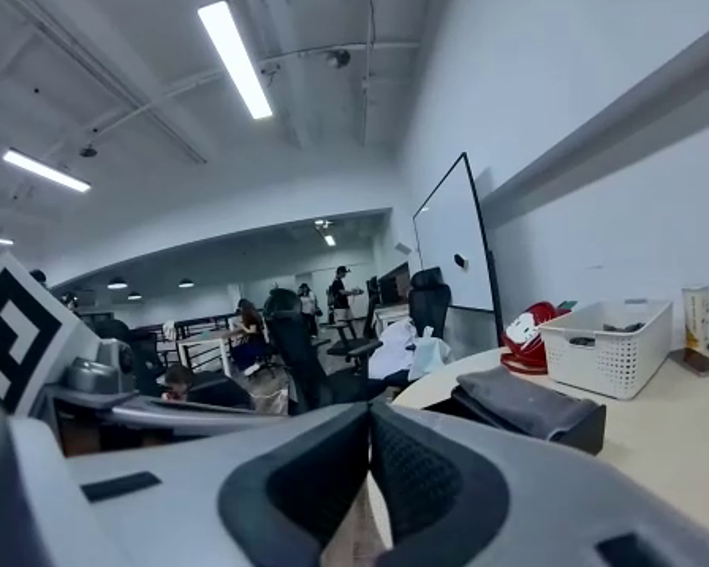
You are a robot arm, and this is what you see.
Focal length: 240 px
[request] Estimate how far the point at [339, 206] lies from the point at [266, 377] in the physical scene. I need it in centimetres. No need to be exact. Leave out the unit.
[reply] 267
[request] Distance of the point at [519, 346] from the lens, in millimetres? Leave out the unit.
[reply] 587
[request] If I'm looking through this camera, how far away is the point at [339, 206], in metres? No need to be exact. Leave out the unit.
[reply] 3.10
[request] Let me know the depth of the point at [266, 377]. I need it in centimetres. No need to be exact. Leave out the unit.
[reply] 332
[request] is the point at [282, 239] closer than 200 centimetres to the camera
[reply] nope
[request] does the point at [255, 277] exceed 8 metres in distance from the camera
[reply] nope
